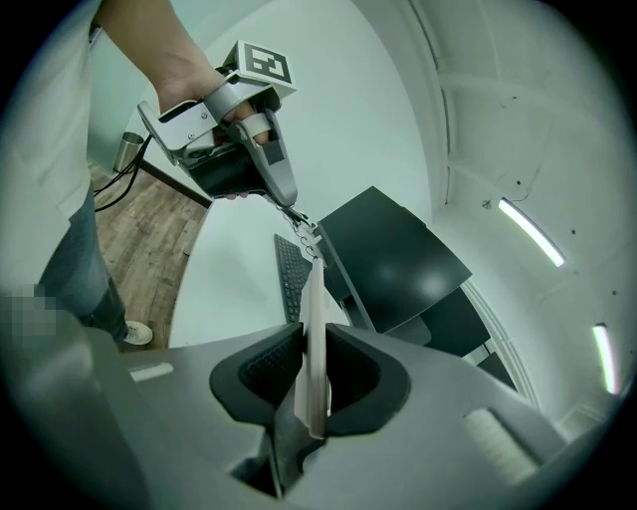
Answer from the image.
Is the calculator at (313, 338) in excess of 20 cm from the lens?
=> no
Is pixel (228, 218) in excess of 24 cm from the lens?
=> yes
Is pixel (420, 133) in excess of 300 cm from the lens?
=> no
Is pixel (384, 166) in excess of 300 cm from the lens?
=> no
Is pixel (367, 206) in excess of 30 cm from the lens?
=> yes
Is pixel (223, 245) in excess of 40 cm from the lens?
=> no
